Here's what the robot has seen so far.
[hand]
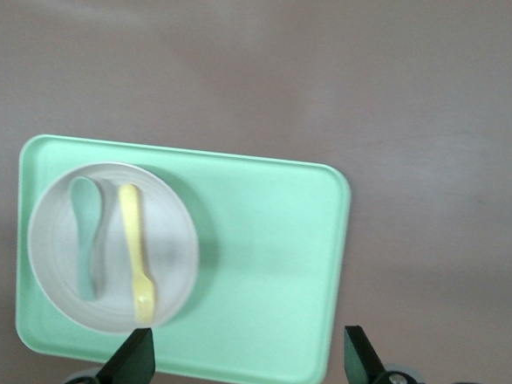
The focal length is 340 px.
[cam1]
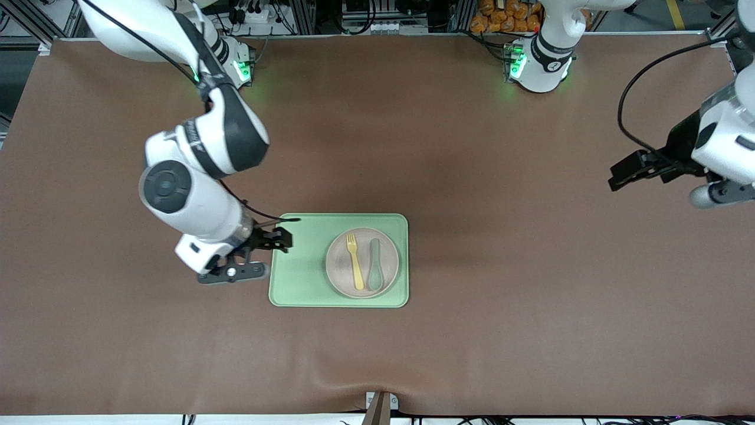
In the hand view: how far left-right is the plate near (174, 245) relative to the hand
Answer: left 9.9 cm
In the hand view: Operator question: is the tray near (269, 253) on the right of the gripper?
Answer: yes
